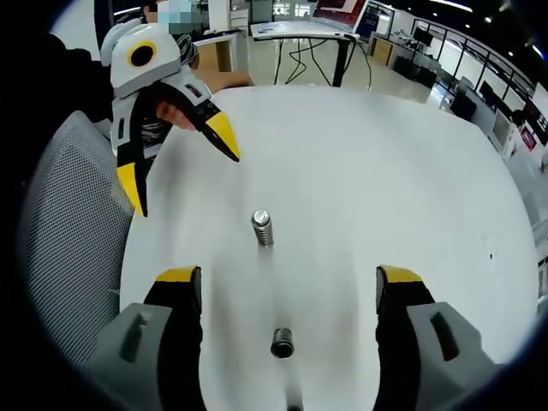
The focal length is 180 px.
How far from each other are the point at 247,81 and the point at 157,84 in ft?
1.391

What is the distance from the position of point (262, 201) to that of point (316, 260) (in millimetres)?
94

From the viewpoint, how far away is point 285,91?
39.0 centimetres

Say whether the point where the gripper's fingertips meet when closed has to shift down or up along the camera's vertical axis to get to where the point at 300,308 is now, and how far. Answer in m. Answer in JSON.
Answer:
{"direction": "down", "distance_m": 0.043}

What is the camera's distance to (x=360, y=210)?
0.707 ft

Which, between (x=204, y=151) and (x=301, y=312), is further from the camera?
(x=204, y=151)

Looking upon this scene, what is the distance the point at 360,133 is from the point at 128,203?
1.381ft

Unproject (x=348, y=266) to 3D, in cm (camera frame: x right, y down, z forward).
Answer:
(7.1, 7.3, 17.4)

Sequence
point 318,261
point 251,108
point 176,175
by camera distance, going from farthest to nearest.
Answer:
point 251,108, point 176,175, point 318,261

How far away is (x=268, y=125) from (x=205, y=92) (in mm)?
171

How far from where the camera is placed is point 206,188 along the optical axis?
227 millimetres

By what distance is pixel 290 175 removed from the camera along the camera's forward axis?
242mm

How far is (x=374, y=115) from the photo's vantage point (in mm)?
347

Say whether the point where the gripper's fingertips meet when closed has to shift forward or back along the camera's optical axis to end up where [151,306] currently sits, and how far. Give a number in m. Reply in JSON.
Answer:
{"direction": "back", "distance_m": 0.074}

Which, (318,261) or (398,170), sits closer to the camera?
(318,261)

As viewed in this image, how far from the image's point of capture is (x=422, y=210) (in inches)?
8.58

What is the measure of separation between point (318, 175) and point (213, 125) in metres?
0.153

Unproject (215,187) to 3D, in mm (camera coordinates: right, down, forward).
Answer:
(-86, -13, 228)

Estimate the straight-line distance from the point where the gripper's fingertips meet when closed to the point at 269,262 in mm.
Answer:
53

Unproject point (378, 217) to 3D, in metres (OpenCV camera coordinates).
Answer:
(0.127, 0.026, 0.209)

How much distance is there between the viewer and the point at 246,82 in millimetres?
465

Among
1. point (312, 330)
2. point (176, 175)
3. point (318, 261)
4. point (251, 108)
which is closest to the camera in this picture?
point (312, 330)

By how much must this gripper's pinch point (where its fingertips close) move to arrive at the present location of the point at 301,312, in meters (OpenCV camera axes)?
(0.016, 0.046, 0.021)

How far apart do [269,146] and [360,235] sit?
0.185 metres

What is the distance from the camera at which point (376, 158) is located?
271mm

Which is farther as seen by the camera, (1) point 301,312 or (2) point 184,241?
(2) point 184,241

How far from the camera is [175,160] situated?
25.9cm
